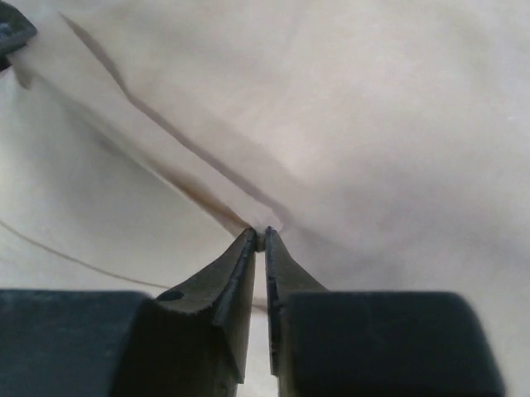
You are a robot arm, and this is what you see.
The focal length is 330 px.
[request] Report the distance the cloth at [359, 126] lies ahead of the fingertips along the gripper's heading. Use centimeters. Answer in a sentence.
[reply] For the fingertips to be even with the cloth at [359, 126], the arm must advance 5.8 cm.
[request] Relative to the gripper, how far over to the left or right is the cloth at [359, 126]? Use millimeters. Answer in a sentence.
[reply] Seen from the wrist camera, the cloth at [359, 126] is offset from the fingertips by 52 mm right.
